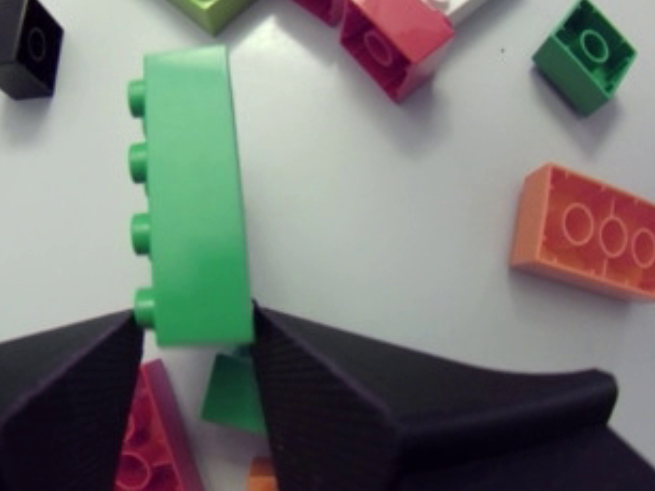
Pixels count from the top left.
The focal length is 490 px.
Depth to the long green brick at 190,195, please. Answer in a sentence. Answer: Along the camera's viewing axis, the long green brick at 190,195 is 4 in out.
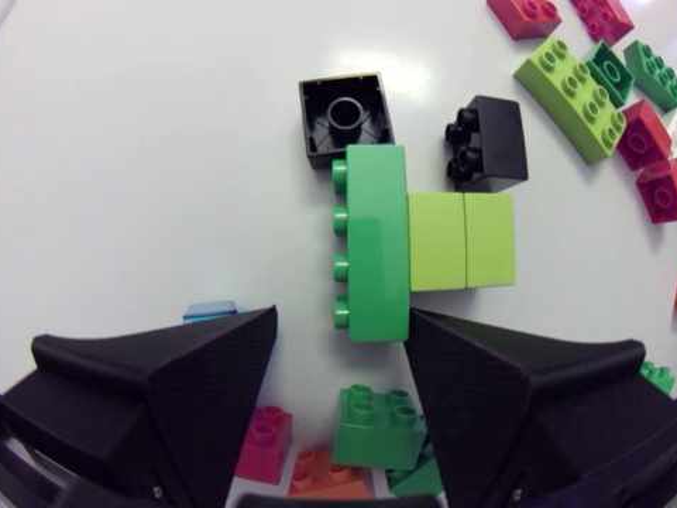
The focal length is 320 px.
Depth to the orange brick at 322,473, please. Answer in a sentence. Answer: Along the camera's viewing axis, the orange brick at 322,473 is 4 in out.
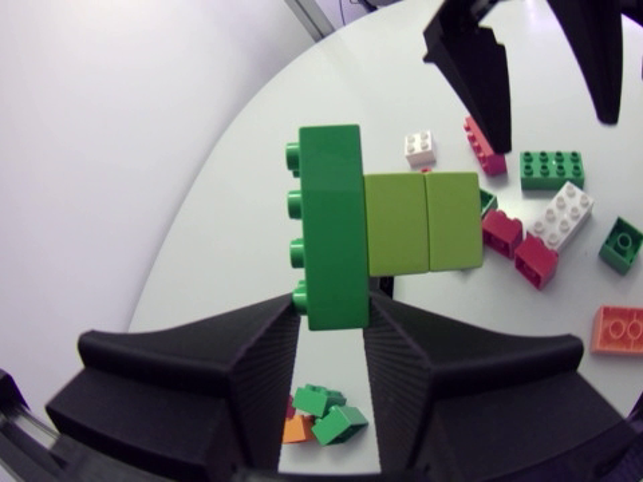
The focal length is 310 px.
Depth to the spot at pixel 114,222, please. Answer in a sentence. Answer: Along the camera's viewing axis, the spot at pixel 114,222 is 21 in out.
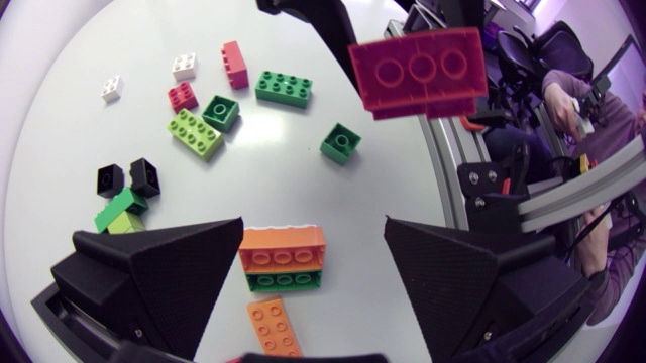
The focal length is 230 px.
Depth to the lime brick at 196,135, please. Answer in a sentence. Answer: Along the camera's viewing axis, the lime brick at 196,135 is 9 in out.
